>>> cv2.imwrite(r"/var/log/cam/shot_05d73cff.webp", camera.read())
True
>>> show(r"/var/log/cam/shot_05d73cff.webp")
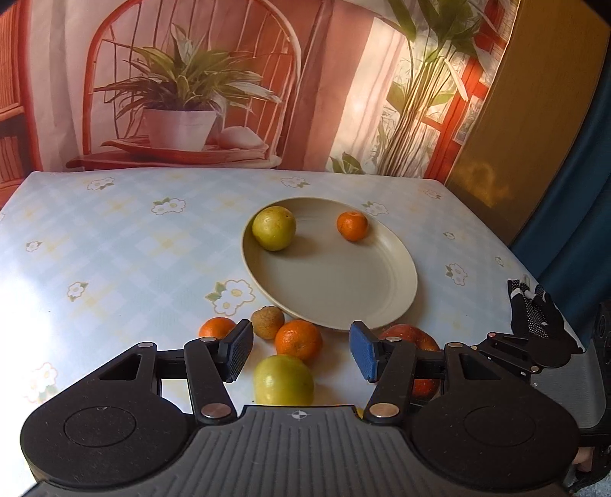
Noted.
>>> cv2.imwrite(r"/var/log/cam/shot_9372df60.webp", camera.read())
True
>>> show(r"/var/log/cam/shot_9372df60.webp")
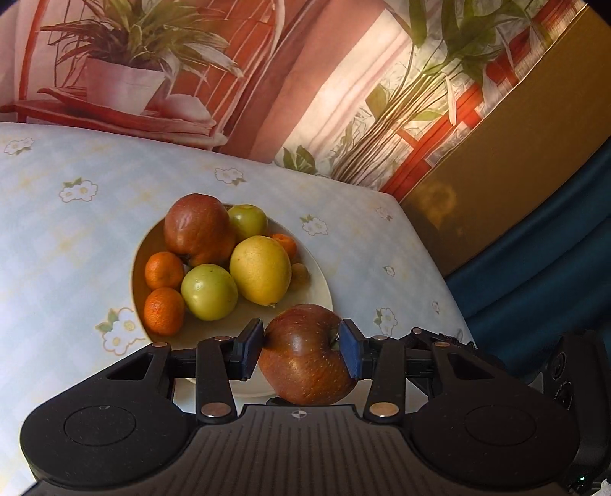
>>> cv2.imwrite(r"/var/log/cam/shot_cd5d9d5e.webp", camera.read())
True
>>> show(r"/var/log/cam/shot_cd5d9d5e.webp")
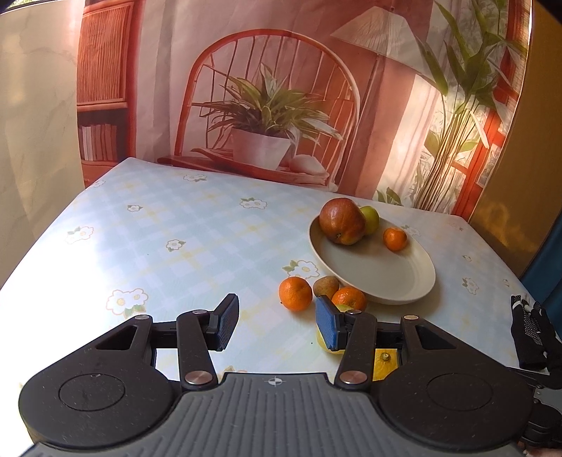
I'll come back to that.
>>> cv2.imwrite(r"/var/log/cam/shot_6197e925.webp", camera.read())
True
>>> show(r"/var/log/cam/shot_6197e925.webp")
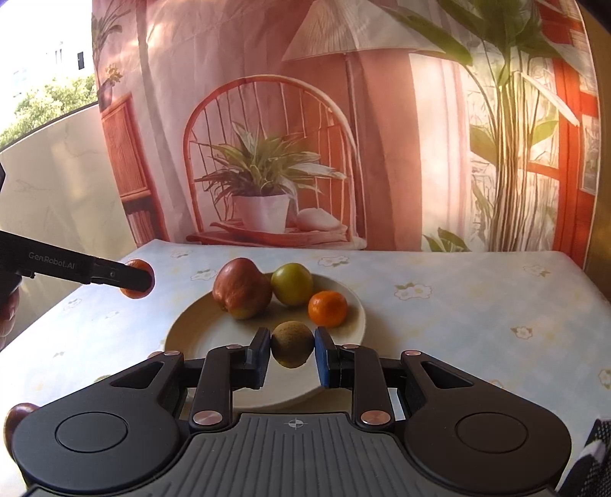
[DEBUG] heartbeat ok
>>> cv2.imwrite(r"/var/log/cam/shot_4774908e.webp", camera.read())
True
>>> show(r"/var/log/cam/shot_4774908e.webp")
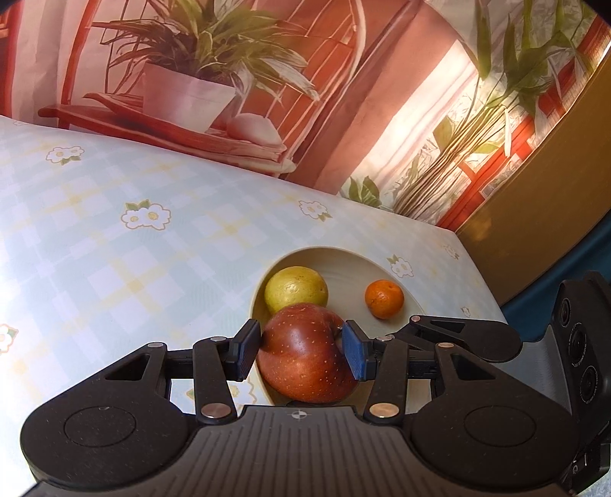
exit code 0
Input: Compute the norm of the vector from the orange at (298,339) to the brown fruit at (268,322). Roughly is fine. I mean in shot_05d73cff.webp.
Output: 31mm
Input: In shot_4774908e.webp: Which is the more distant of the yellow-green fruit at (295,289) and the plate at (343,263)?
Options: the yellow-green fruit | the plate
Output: the plate
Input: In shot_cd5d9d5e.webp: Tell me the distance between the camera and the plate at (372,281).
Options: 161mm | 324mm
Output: 324mm
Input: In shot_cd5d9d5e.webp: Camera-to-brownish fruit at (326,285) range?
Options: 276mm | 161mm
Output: 276mm
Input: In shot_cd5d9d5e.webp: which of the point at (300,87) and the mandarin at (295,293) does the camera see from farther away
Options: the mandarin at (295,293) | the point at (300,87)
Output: the point at (300,87)
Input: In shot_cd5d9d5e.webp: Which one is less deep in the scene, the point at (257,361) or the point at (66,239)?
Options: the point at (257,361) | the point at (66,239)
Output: the point at (257,361)
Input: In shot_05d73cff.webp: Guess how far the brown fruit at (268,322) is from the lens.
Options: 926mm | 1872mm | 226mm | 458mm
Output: 226mm
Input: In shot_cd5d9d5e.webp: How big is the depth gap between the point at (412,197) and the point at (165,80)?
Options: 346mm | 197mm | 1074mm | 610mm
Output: 197mm
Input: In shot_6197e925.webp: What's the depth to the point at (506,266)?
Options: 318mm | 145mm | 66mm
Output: 318mm
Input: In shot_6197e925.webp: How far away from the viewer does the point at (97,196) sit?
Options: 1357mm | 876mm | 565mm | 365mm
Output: 876mm
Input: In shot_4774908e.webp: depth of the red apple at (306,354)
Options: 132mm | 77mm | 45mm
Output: 132mm
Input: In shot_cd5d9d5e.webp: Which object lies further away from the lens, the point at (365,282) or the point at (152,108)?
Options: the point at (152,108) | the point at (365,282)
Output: the point at (152,108)
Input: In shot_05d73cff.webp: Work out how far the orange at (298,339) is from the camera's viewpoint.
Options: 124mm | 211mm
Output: 211mm
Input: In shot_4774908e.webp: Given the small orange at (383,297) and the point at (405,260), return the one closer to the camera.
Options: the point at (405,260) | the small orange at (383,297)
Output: the small orange at (383,297)
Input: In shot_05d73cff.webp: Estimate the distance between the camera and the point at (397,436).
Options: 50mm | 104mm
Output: 50mm
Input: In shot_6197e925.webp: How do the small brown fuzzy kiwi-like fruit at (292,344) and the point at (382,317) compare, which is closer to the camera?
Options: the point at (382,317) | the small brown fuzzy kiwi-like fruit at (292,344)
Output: the small brown fuzzy kiwi-like fruit at (292,344)
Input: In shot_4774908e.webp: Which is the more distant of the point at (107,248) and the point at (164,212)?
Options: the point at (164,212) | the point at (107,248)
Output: the point at (164,212)
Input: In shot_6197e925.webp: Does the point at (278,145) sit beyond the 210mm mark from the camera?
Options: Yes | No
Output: Yes
